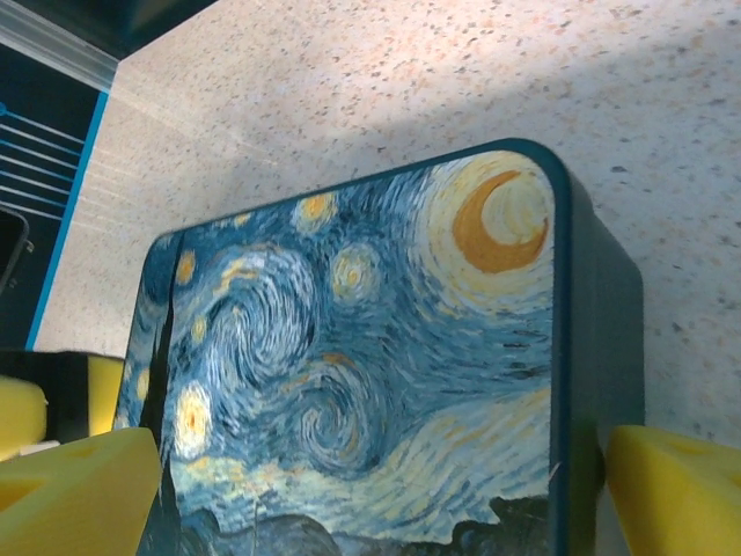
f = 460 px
**Question:** how much sideways and how much vertical for the gripper to target the lid
Measure in mm.
**Answer:** 2 millimeters to the left and 15 millimeters up to line up with the lid.

**Question:** How far ahead of the fingertips, in the direction they point, is the lid? Measure in mm.
**Answer:** Still 15 millimeters.

